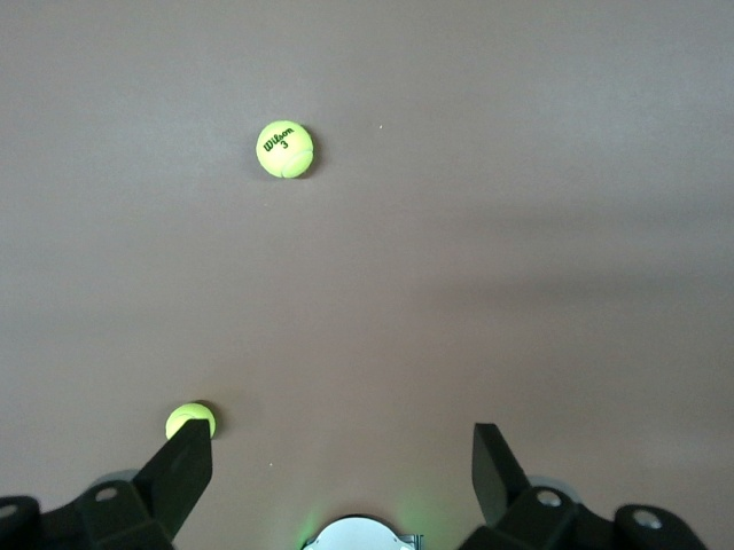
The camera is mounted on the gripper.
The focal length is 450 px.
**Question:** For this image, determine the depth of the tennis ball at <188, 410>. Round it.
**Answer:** Roughly 64 cm from the viewpoint.

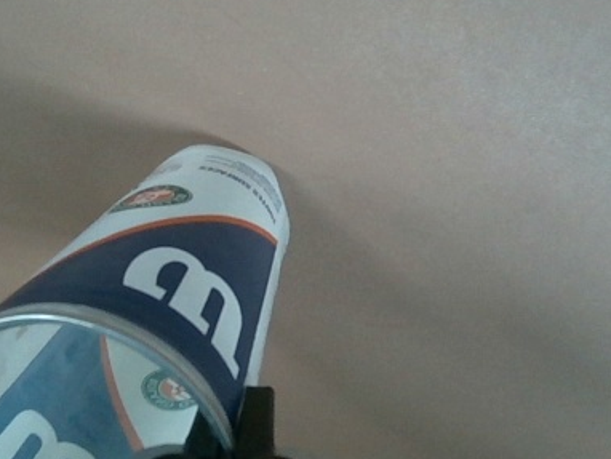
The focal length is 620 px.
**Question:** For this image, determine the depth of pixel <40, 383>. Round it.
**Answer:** Roughly 18 cm from the viewpoint.

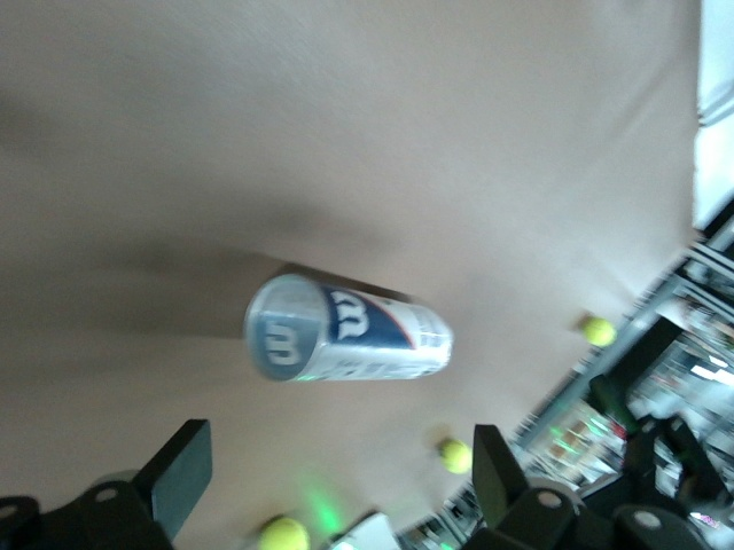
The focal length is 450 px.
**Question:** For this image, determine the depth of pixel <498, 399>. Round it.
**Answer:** Roughly 102 cm from the viewpoint.

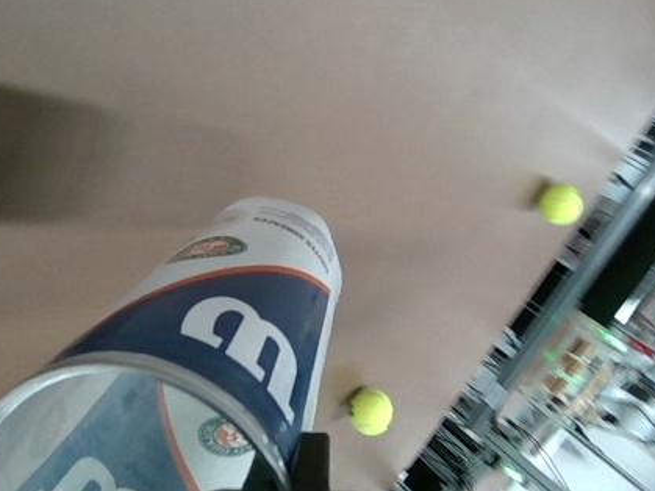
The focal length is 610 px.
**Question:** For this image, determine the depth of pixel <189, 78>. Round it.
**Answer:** Roughly 37 cm from the viewpoint.

